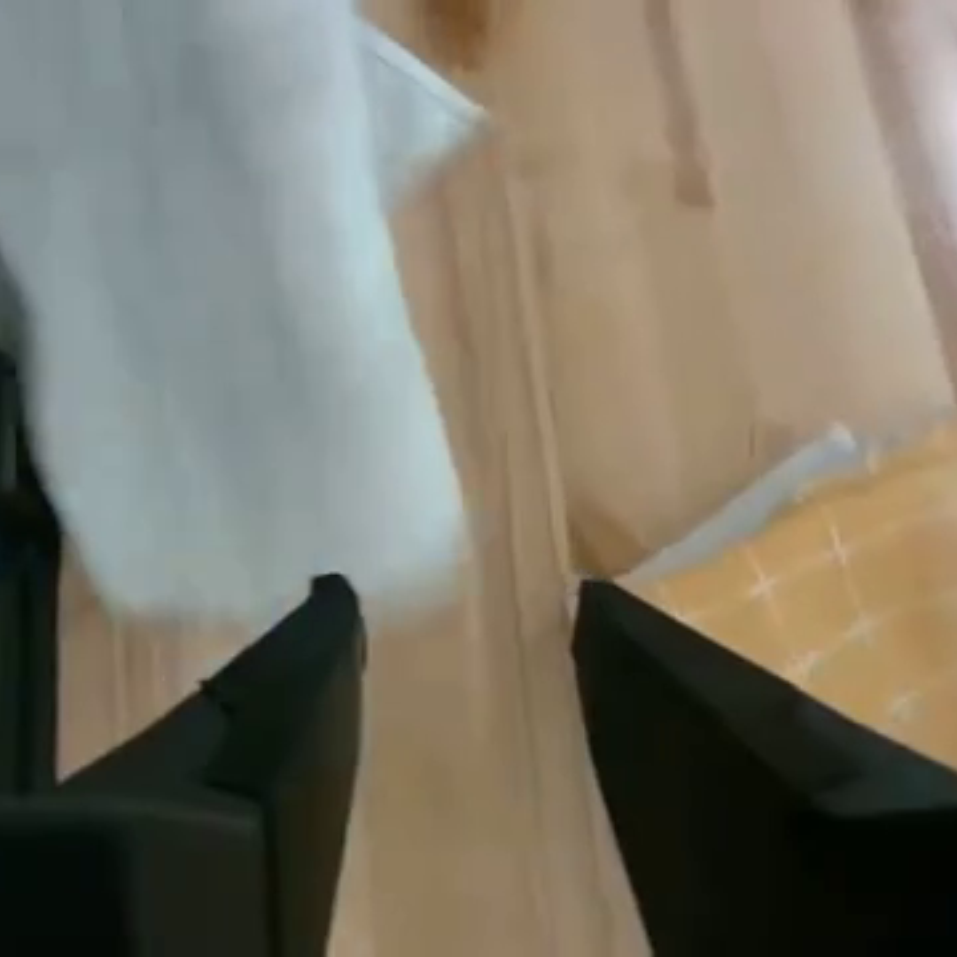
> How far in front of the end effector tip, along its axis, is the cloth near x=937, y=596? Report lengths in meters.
0.188 meters
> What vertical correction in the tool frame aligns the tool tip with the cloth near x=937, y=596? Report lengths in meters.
Down by 0.098 meters
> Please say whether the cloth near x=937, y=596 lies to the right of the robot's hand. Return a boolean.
True
